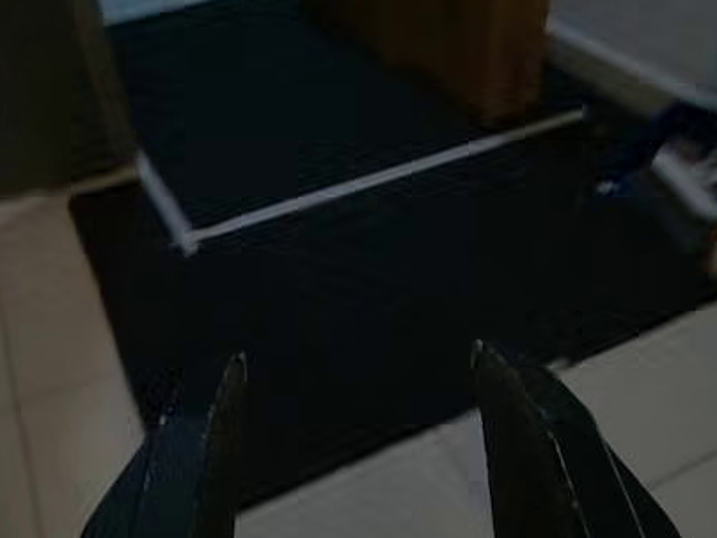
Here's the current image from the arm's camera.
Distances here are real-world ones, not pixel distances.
Question: Now find how far the spot at (410, 419) is from the spot at (261, 503).
Answer: 22.6 centimetres or so.

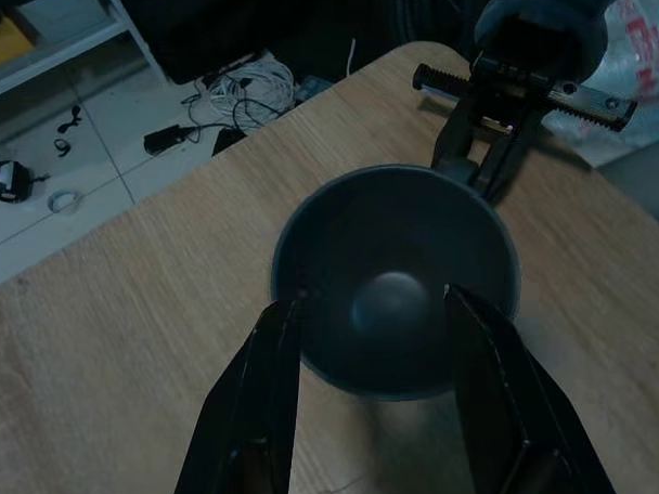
Question: Now find how far the spot at (302, 88) is from the spot at (44, 119).
Answer: 70.9 centimetres or so.

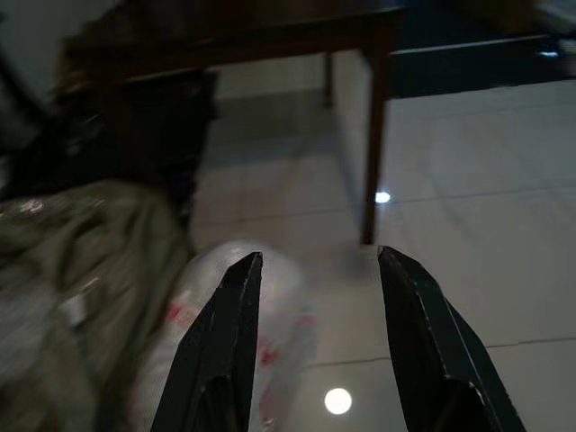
Question: Now find how far the spot at (35, 246) is from the spot at (89, 280).
Answer: 17.5 centimetres or so.

